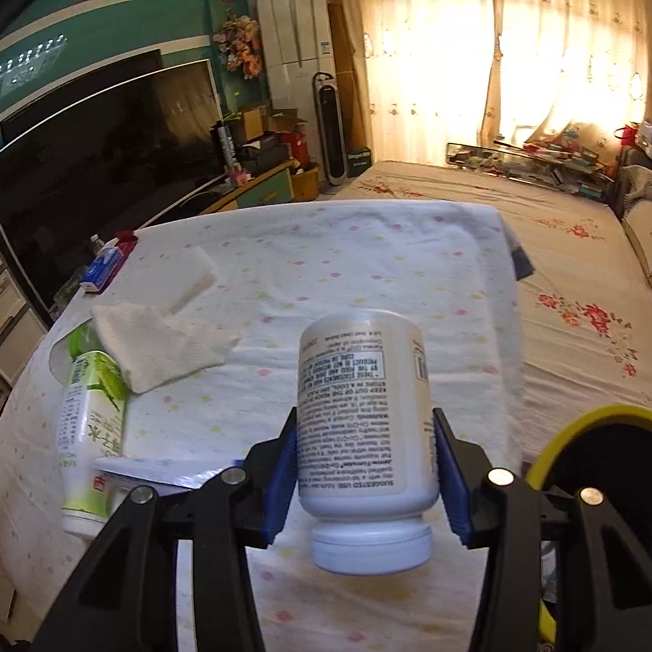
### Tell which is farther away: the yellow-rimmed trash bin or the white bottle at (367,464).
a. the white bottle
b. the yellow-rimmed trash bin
b. the yellow-rimmed trash bin

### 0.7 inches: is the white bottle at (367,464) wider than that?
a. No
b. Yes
b. Yes

